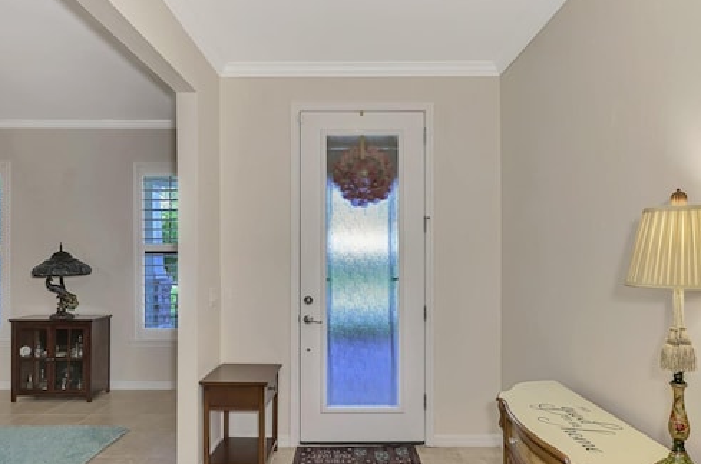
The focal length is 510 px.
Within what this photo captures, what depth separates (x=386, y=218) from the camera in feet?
12.1

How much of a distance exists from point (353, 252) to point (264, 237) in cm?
64

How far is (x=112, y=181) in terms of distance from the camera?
204 inches

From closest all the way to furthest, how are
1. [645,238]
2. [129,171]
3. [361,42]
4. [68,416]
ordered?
[645,238] < [361,42] < [68,416] < [129,171]

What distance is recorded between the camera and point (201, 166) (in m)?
3.21

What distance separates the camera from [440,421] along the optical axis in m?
3.61

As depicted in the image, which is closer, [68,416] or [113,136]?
[68,416]

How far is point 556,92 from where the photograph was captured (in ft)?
9.11

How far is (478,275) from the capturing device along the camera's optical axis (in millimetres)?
3655

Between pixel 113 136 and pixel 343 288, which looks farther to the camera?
pixel 113 136

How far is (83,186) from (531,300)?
4411mm

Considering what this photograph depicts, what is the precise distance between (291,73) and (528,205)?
1.86 metres

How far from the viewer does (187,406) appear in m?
3.08

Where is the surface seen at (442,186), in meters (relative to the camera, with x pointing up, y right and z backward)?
(0.32, 0.65, -3.67)

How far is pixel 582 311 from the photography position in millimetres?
2427

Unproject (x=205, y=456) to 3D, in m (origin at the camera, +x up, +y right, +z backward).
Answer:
(-1.37, -0.88, -3.07)

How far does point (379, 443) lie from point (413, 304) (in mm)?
1020

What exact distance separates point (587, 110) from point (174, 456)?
3.29 m

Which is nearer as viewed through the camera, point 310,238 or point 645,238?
point 645,238

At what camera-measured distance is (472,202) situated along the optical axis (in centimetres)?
367

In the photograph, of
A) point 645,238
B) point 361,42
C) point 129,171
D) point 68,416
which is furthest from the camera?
point 129,171

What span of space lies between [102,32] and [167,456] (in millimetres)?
2771

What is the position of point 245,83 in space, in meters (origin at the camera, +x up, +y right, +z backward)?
(1.06, -0.75, -3.67)
